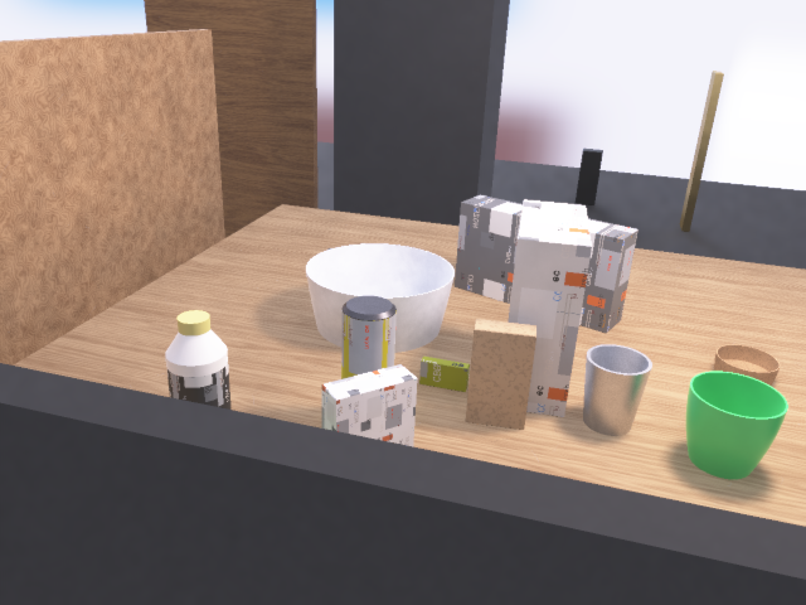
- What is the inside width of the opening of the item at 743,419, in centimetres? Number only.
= 8.2
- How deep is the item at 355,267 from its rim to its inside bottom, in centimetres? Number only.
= 7.8
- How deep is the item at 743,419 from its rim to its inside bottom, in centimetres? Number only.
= 7.2
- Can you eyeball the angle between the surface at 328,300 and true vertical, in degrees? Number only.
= 9
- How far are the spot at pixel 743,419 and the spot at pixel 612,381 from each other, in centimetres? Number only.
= 12.2
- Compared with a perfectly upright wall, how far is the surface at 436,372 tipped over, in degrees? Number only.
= 0
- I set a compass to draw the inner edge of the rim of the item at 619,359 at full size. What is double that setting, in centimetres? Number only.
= 5.9
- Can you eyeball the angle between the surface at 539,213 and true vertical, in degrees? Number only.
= 90
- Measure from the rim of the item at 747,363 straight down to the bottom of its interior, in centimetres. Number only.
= 2.0
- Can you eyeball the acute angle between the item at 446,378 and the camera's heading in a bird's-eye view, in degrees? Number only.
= 76
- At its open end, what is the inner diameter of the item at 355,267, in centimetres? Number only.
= 19.2
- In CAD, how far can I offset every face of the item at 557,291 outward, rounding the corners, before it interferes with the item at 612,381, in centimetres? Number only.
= 1.3
